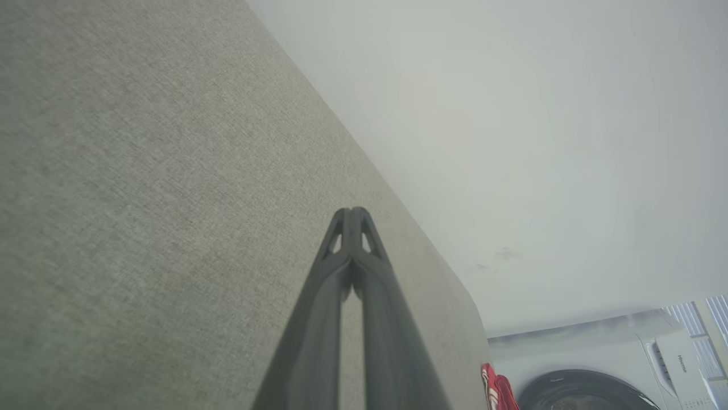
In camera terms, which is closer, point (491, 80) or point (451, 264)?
point (491, 80)

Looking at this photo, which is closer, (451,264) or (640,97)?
(640,97)

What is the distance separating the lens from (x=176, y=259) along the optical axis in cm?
15.3

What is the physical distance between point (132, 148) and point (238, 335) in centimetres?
12.5

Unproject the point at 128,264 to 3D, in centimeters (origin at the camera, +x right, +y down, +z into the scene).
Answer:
(-11.6, 3.5, 13.4)

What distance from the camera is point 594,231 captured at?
77.3cm

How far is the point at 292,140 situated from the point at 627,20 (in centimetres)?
63.9

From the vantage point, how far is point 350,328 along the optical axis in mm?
245

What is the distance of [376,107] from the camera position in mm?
624

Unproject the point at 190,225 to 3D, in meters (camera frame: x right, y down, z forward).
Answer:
(-0.103, 0.019, 0.167)

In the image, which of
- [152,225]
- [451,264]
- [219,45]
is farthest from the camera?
[451,264]

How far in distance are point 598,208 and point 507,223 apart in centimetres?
23.2

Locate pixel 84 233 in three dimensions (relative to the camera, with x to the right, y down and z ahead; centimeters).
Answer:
(-12.8, 1.8, 12.3)

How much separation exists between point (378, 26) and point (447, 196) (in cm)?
44.2

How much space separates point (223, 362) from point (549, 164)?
0.755 meters

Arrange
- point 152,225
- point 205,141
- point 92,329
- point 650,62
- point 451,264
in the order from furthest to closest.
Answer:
point 451,264 → point 650,62 → point 205,141 → point 152,225 → point 92,329

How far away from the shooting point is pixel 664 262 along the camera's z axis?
813 mm

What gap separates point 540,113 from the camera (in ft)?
1.957

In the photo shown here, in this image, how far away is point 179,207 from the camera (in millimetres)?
165

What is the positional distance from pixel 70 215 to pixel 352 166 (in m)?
0.292

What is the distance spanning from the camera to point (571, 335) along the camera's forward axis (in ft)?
3.531

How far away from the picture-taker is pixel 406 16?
1.689 ft

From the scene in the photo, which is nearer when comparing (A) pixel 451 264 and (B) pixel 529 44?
(B) pixel 529 44
